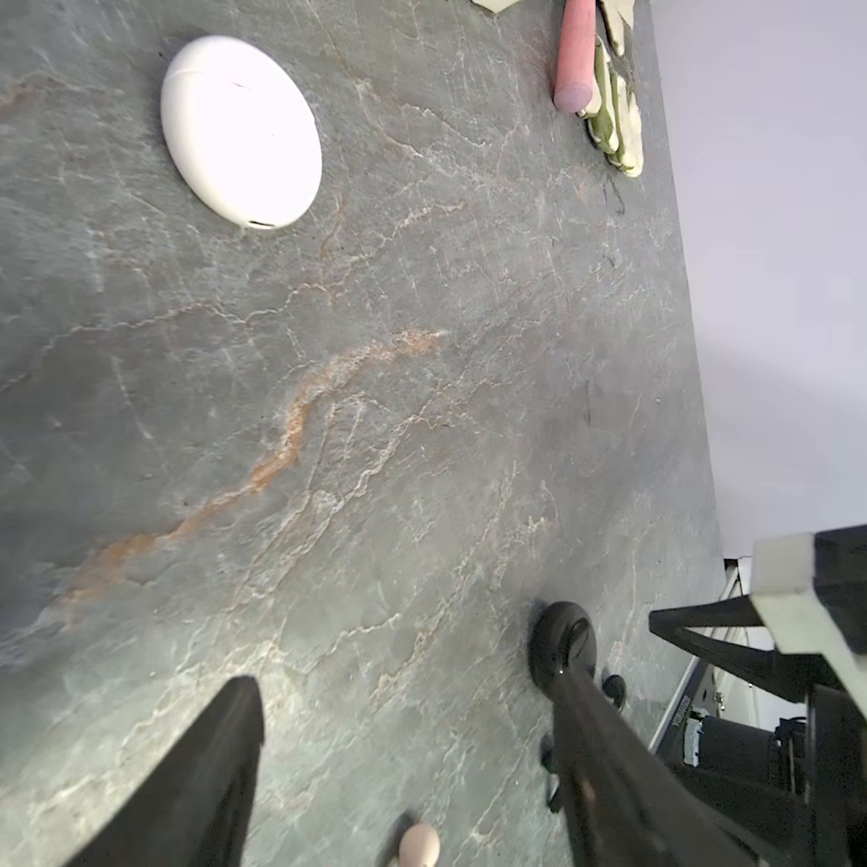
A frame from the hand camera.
> How far away along the pointing direction is the pink handle from the gripper fingertips? Give it in mm. Just the number.
334
> Is the white charging case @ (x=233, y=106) leftward or rightward of the gripper?
left
> Suppose you drive the end effector forward by 130 mm. Would you still come up short of the white charging case?
no
> What is the lateral distance, with direction, from the gripper tips to the pink handle? Give it in mm.
right 123
> In the gripper frame, what's the up/down move from the current aim to the pink handle? Give it in mm.
up 135
> From what the wrist cam shows, up or down to be dead-on the white charging case?
up
